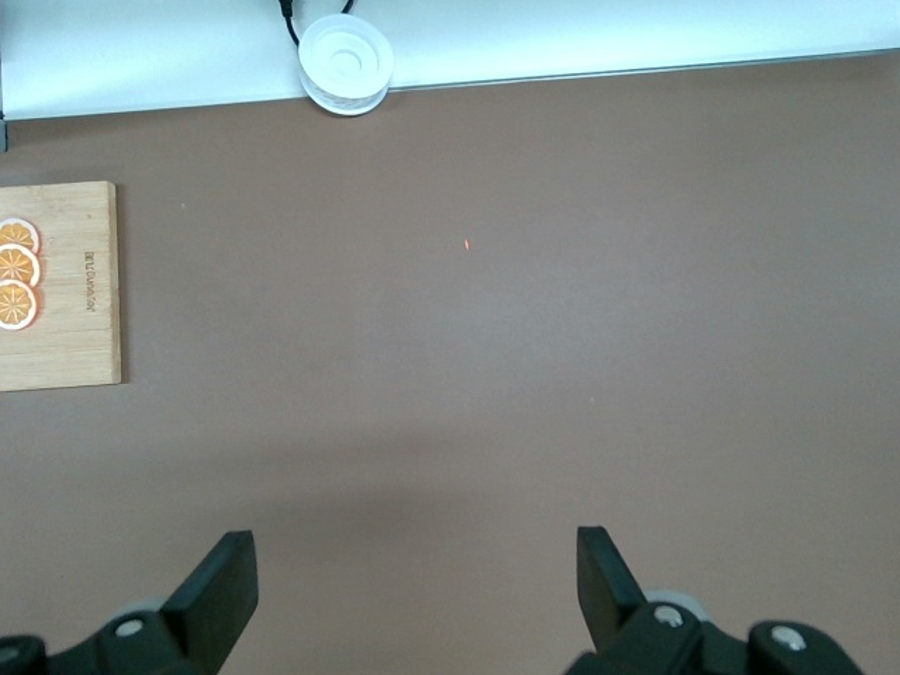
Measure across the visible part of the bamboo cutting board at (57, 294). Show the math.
Actual size ≈ 23.4 cm
Edges: (54, 184), (60, 385)
Size in the image = √((60 - 54)² + (385 - 184)²) = 201 px
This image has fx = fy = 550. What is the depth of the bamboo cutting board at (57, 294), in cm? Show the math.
Depth = focal length · actual size / size in the image = 550 · 23.4 / 201 = 64.0 cm
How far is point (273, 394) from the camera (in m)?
0.632
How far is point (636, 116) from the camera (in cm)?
64.7
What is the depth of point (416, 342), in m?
0.634
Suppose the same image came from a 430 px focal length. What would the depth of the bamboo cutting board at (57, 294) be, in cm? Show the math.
Depth = focal length · actual size / size in the image = 430 · 23.4 / 201 = 50.1 cm
